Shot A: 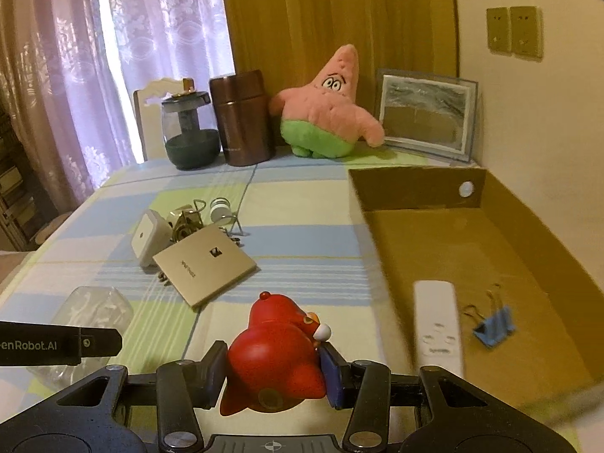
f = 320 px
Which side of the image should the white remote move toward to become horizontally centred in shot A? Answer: left
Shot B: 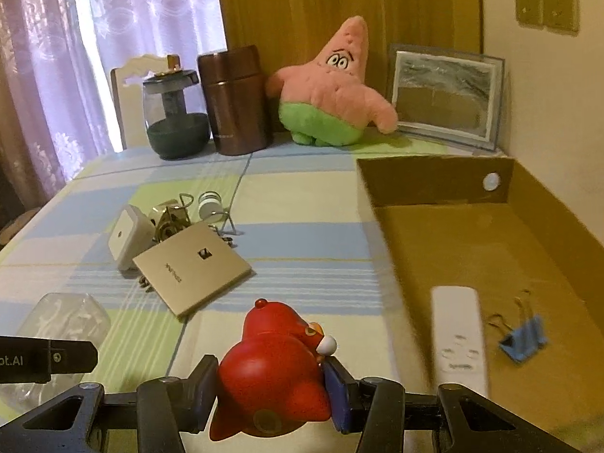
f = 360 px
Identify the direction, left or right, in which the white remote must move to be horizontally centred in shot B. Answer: left
